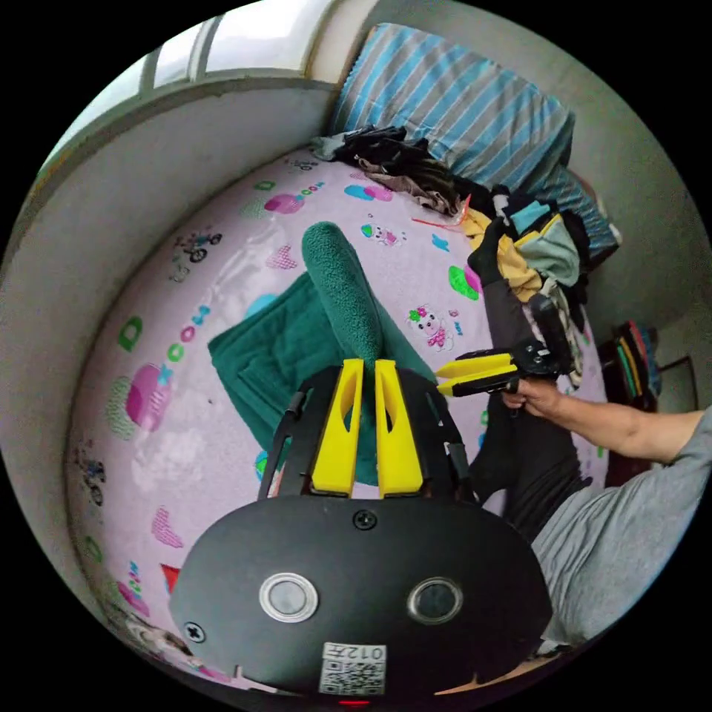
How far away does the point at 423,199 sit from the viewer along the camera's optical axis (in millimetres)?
771

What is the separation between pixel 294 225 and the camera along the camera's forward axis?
0.57m

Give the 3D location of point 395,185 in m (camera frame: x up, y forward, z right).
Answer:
(0.845, 0.774, 0.171)

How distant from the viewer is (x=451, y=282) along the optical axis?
0.65m

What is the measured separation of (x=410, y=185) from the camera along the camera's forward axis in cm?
74.8

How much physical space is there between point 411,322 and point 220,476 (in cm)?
57.3

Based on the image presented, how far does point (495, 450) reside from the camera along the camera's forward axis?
0.42 meters

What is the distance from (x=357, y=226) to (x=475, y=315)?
502 mm

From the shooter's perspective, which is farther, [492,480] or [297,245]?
[297,245]

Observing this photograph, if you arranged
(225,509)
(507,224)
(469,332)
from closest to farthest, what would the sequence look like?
(225,509) → (469,332) → (507,224)

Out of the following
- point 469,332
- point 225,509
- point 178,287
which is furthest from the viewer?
point 469,332

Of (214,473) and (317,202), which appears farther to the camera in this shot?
(317,202)

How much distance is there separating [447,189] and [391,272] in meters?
0.71

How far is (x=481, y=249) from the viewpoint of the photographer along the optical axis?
0.66m

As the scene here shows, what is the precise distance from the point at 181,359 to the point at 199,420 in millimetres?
148

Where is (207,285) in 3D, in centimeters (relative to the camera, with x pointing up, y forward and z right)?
(20.0, 43.4, -39.4)

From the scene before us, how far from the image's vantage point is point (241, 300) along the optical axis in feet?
1.46

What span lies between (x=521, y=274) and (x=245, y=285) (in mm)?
986

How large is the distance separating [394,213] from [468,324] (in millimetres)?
545

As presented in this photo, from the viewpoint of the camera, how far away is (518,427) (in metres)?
0.43

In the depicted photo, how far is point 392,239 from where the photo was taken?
0.65 metres

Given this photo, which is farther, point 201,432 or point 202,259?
point 202,259

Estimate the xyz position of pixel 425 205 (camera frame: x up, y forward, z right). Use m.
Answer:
(0.747, 0.797, 0.311)
